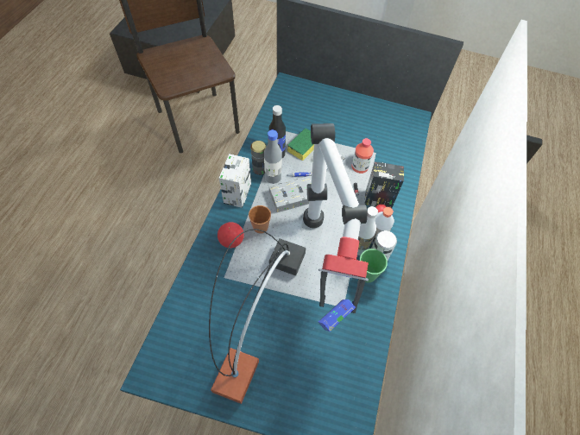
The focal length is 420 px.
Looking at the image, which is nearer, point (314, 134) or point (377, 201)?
point (314, 134)

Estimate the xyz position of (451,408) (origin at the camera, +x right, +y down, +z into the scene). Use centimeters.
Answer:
(40.7, 48.1, 102.1)

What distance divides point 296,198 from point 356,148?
0.943 ft

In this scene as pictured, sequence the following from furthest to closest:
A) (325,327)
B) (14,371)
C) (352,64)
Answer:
(14,371), (352,64), (325,327)

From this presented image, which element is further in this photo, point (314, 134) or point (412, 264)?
point (412, 264)

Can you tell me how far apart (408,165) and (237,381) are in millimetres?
990

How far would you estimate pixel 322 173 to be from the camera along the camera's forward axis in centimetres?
121.9

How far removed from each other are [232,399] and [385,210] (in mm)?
689

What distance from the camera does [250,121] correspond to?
2841 mm

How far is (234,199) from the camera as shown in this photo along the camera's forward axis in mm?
1440

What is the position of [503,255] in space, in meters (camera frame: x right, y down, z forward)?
(0.507, 0.091, 0.953)

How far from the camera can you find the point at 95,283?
2.225 metres

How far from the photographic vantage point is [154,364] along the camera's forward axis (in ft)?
3.933

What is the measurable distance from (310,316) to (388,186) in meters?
0.496

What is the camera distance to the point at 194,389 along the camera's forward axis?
3.824 feet

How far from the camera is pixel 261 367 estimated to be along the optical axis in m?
1.197

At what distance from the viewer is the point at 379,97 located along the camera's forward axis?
5.817 ft
